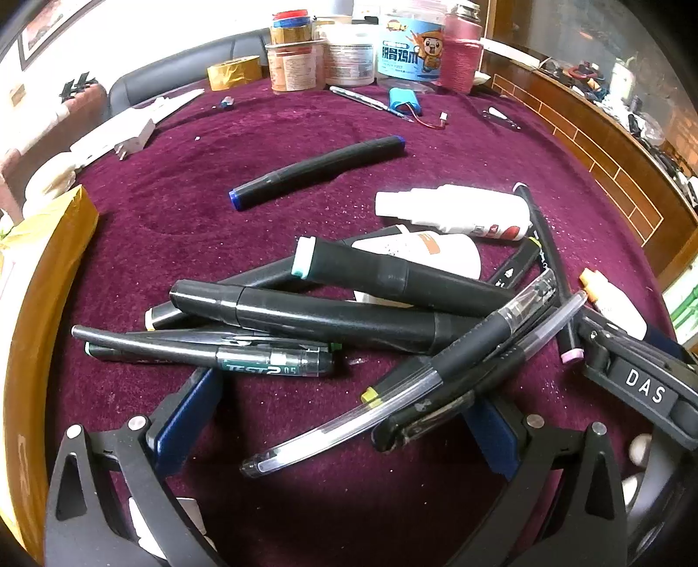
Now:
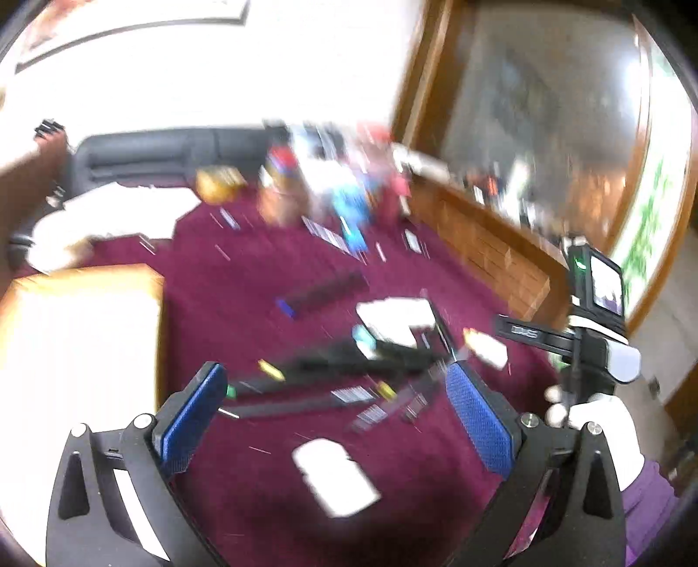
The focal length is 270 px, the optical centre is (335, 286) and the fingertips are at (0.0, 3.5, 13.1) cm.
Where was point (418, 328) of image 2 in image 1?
[491, 231]
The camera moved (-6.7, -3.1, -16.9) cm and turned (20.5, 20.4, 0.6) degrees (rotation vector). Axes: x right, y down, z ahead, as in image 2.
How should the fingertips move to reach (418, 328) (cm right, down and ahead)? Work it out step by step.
Same point in image 1: (491, 231)
Lens distortion: too large to triangulate
Depth ≈ 34.3 cm
Right of the camera ≈ 11.0 cm
Down from the camera ≈ 5.5 cm
Offset = (right, down, depth) - fingertips = (11.0, 5.5, 34.3) - (0.0, 3.5, 13.1) = (11.0, 2.0, 21.2) cm
Would closing now pinch that exact spot? no
